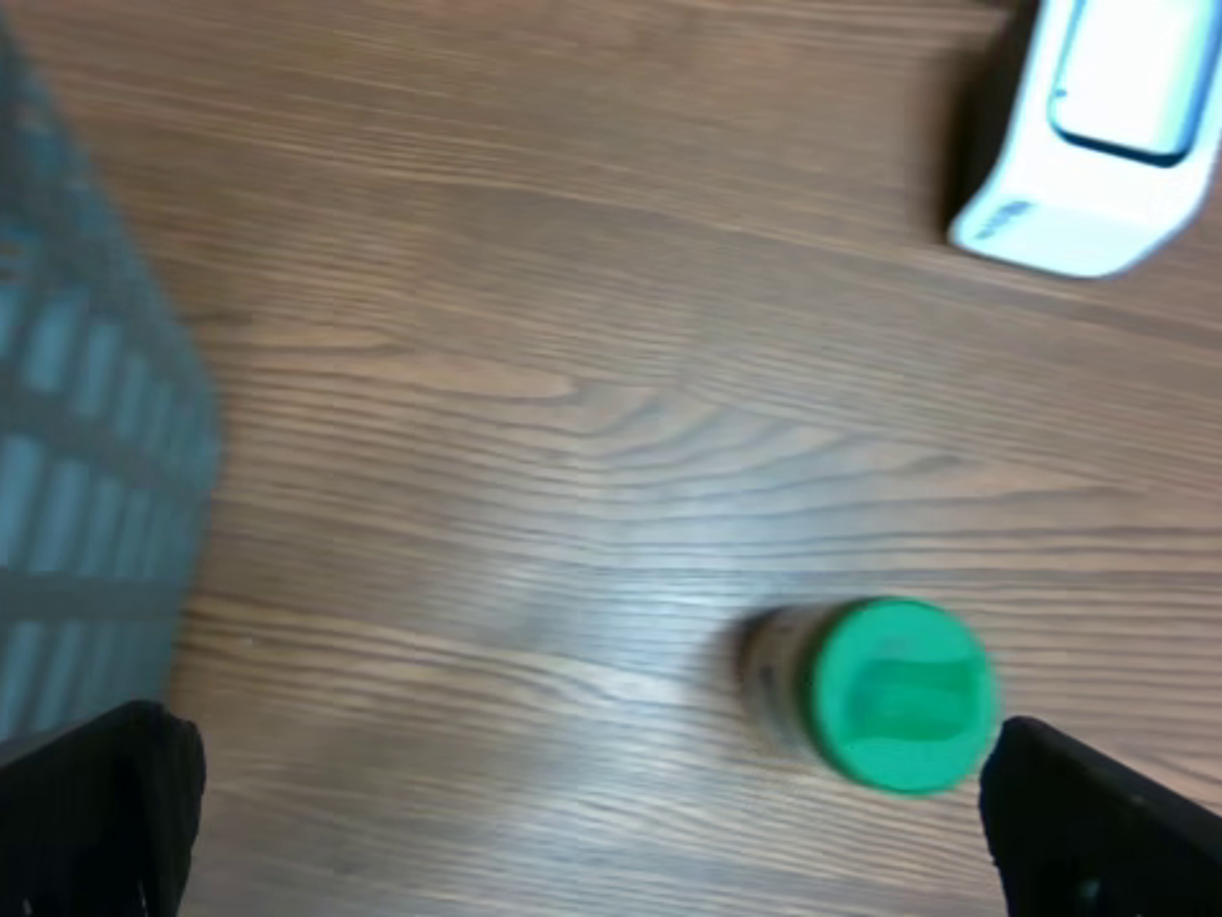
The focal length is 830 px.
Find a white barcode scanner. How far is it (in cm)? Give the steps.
Location: (1101, 103)
Edge pixels: (976, 92), (1218, 152)
Size in pixels = √((1218 - 976)² + (152 - 92)²) = 249 px
Actual size ≈ 10.8 cm
Distance from the camera = focal length × actual size / size in pixels = 830 × 10.8 / 249 = 36.0 cm
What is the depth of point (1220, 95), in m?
0.352
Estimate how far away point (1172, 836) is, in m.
0.067
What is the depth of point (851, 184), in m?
0.415
